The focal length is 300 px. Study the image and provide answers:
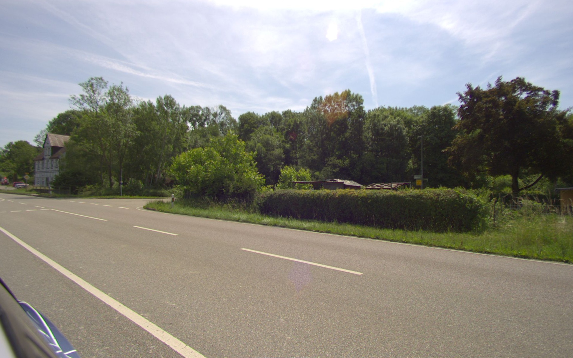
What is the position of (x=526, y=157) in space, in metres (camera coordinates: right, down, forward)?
(25.18, -2.10, 30.64)

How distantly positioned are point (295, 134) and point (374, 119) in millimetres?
17841

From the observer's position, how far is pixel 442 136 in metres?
50.0

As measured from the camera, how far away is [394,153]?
193 feet

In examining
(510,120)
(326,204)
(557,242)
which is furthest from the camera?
(510,120)

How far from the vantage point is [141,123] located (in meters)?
45.4

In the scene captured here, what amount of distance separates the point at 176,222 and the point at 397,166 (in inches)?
1708

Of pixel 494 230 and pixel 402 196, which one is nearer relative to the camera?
pixel 494 230

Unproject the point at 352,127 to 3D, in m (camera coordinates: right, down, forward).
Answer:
(13.01, -9.09, 55.19)

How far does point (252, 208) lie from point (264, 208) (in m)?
0.86

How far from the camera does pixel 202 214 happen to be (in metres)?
15.2

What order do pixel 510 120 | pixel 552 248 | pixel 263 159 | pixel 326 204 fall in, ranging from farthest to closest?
pixel 263 159 > pixel 510 120 > pixel 326 204 > pixel 552 248

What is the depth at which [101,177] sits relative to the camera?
57.6 meters

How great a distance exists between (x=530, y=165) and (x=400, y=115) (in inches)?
1069

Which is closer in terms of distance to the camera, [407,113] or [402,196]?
[402,196]

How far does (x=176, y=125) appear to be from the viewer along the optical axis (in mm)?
45495

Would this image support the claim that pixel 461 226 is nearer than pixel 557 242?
No

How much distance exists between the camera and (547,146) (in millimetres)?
26586

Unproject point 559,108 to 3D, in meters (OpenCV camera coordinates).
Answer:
(27.05, -6.60, 29.02)

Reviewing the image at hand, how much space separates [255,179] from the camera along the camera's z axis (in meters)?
20.3

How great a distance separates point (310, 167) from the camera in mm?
51105

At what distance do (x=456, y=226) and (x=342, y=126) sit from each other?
44992 mm

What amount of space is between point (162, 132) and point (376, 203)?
40879 millimetres
